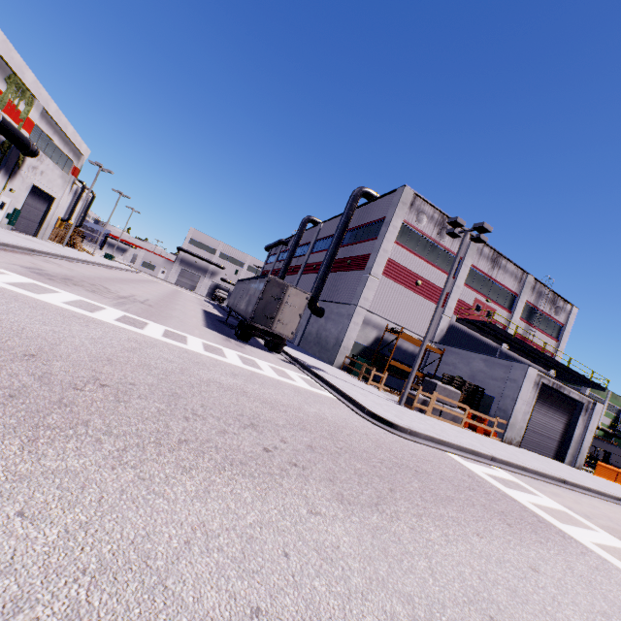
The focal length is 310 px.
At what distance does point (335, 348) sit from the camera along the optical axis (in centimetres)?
2350

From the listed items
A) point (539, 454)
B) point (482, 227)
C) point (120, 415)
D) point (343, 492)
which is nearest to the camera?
point (120, 415)

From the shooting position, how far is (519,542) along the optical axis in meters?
5.25

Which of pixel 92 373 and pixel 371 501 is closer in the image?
pixel 371 501

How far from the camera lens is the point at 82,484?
2.63m

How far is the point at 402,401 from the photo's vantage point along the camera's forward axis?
1564cm

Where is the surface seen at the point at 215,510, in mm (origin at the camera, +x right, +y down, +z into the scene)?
(-909, 1926, 2984)

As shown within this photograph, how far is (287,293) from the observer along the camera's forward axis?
56.7 feet

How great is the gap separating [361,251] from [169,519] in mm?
25402

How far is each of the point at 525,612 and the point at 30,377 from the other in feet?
21.3

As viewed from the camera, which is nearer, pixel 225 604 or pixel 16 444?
pixel 225 604

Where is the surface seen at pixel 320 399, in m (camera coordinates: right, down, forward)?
(0.34, 2.98, 10.44)

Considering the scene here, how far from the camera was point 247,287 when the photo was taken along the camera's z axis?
2211cm

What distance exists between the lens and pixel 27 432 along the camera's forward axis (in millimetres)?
2994

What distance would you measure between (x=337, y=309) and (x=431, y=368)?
9089 millimetres

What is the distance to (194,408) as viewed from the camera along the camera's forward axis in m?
5.27

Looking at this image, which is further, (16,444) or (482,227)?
(482,227)

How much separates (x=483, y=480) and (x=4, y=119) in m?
31.2

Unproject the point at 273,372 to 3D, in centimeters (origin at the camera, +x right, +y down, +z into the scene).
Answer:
(-143, 235, 1187)

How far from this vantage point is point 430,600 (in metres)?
2.98

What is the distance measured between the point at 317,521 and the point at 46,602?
8.12ft

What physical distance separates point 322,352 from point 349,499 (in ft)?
69.6

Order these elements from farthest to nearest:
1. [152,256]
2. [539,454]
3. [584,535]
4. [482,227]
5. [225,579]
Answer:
[152,256] → [539,454] → [482,227] → [584,535] → [225,579]
